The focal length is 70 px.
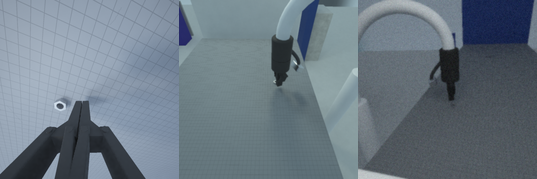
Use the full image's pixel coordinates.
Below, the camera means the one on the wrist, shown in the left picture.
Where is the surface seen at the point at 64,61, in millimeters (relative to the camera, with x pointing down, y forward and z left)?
(-33, 86, 29)

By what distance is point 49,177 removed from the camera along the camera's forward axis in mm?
240

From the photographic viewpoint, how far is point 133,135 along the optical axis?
14.8 centimetres

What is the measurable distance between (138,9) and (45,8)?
85 millimetres

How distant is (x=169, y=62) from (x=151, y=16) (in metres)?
0.056

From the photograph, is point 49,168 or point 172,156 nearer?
point 172,156

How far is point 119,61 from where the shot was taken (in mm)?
86

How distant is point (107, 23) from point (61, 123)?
0.155 metres

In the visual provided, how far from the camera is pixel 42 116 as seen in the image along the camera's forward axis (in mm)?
123

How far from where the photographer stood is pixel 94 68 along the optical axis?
90 millimetres

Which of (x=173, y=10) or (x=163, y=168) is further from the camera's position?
(x=163, y=168)

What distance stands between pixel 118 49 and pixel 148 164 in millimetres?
311

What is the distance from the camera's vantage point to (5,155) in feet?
0.582

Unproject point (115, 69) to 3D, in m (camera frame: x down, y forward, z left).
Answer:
(-0.024, 0.090, -0.032)

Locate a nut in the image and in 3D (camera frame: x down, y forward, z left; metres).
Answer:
(60, 106), at (0.026, 0.110, 0.044)

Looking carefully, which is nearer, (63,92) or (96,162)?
(63,92)

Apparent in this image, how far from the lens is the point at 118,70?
0.091m

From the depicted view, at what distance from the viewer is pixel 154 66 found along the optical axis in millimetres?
89
